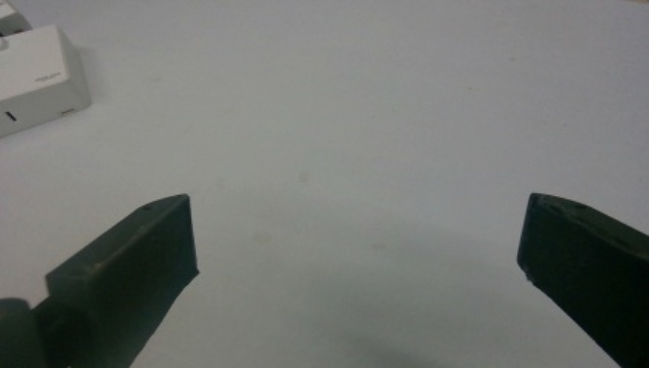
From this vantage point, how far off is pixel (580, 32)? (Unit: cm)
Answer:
27.4
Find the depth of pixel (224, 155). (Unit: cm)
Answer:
20.3
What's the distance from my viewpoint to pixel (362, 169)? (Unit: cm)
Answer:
19.1
